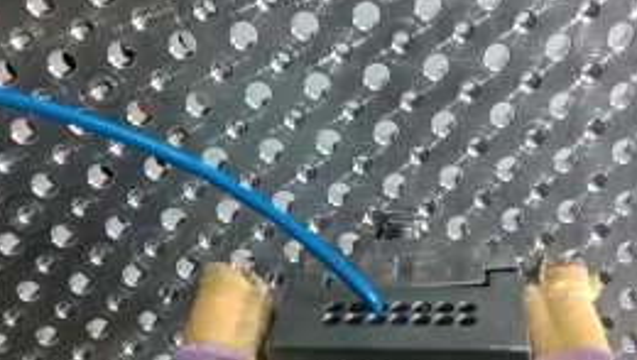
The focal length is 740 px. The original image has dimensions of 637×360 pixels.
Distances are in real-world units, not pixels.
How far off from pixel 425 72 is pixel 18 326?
17.7 centimetres

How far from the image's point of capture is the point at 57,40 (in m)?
0.241

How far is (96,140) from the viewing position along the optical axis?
25.3 cm

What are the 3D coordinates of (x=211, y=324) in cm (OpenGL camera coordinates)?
(-1.5, -2.0, -10.3)

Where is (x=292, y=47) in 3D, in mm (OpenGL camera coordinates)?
(-8, 42, -235)

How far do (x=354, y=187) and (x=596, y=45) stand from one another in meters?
0.092

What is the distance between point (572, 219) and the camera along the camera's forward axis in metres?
0.251

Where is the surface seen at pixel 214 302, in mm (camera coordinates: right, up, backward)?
(-15, -17, -107)

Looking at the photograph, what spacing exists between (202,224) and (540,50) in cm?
12.8

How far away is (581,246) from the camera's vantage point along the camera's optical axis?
0.254m

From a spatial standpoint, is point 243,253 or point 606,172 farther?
point 243,253

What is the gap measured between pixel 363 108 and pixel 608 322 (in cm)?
12.6

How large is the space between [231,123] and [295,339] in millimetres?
153

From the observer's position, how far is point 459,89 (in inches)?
9.29

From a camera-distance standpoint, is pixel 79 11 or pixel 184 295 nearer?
pixel 79 11

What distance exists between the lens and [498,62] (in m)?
0.232

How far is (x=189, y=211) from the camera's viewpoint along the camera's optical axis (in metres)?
0.260

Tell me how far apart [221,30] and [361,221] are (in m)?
0.079

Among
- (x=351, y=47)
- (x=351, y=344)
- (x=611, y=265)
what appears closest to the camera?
(x=351, y=344)

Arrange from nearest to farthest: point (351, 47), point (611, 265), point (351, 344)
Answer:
point (351, 344) < point (351, 47) < point (611, 265)

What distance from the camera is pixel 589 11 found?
22.4 centimetres

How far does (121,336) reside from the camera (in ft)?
0.925

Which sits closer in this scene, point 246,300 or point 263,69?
point 246,300
